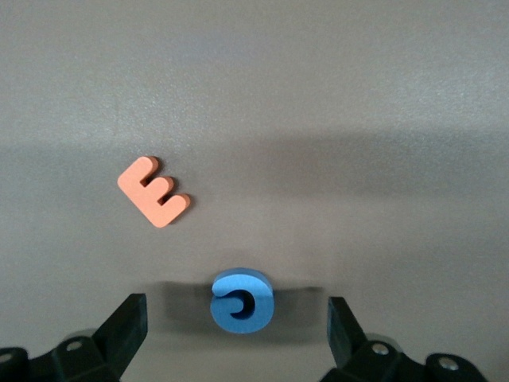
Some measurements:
- in-hand camera vertical offset from the gripper's centerline to the blue letter at column 242, row 300: 10 millimetres up.
- range to the blue letter at column 242, row 300: 153 millimetres.
